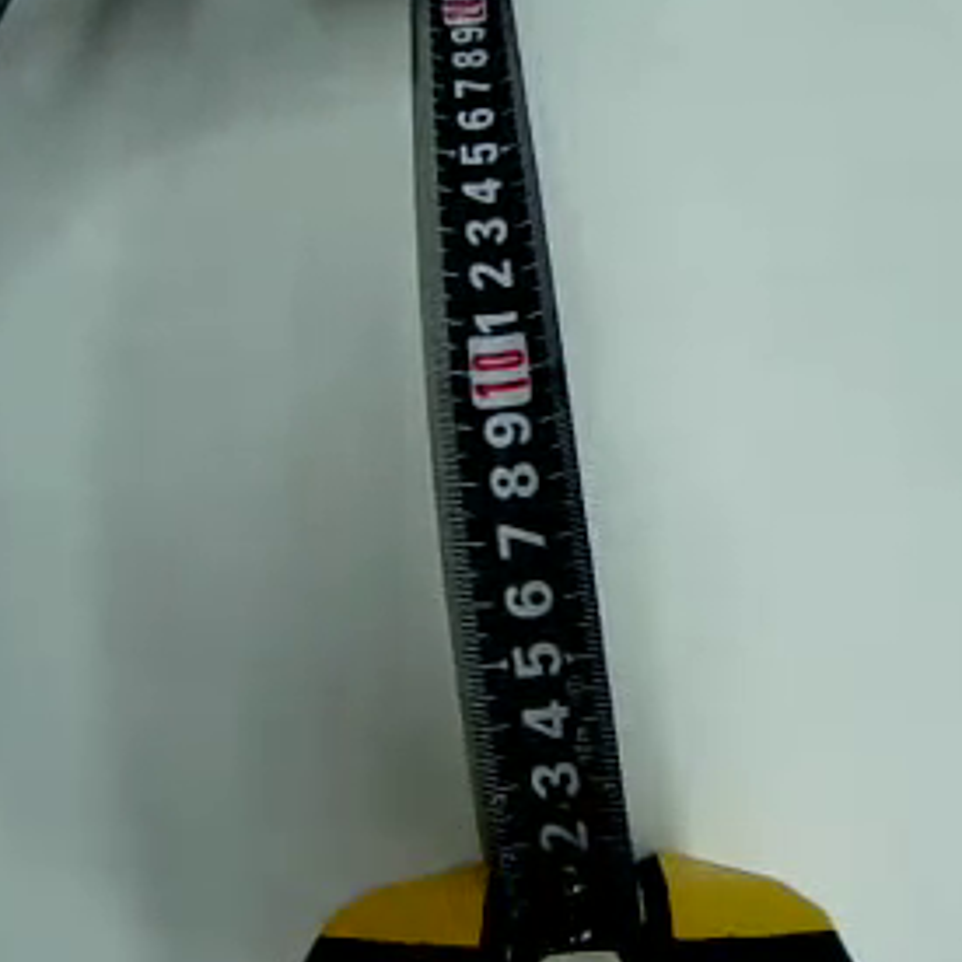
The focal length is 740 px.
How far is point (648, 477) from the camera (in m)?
0.136
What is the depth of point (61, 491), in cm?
14.0
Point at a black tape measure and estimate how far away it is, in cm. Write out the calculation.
Position in the image: (508, 474)
Edges: (439, 460), (570, 442)
Size in the image = sqrt((570 - 439)^2 + (460 - 442)^2) = 132 px
True size: about 2.1 cm
Depth = focal length * true size / size in the image = 740 * 2.1 / 132 = 11.8 cm
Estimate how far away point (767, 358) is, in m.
0.139
